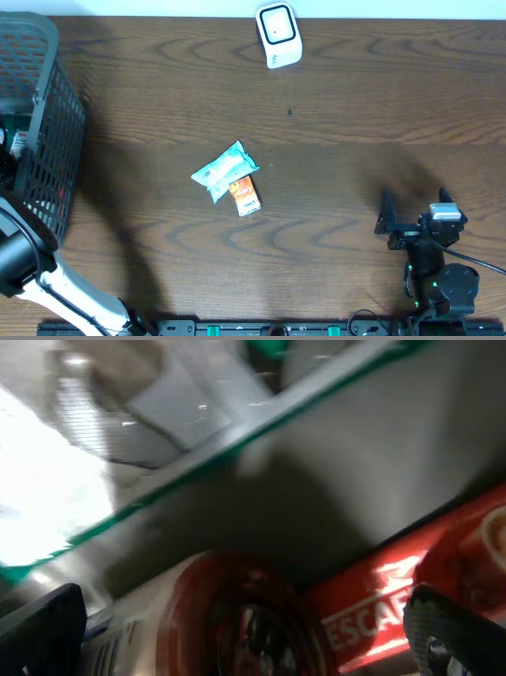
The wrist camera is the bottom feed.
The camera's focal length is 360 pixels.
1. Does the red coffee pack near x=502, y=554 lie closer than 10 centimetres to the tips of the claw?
yes
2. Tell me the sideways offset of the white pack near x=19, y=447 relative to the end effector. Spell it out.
left six centimetres
